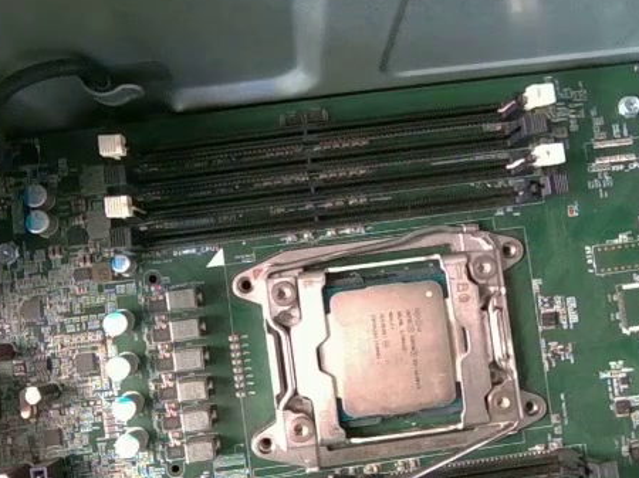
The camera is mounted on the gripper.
### how far away is the cpu cover at (462, 267) from pixel (371, 241)
I need it in millimetres.
The estimated distance from the cpu cover at (462, 267) to pixel (371, 241) is 32mm.

### I want to know how far the cpu cover at (462, 267) is from the camera. I need it in millimetres.
The z-distance from the camera to the cpu cover at (462, 267) is 192mm.

### distance pixel (473, 212) and pixel (440, 170)
I need it in millimetres.
As the crow flies, pixel (473, 212) to pixel (440, 170) is 19mm.

### Pixel (440, 170) — depth? I need it in millimetres.
Relative to the camera, pixel (440, 170) sits at a depth of 199mm.

### Depth estimate for pixel (154, 17), please. I need it in millimetres.
The camera is separated from pixel (154, 17) by 150mm.

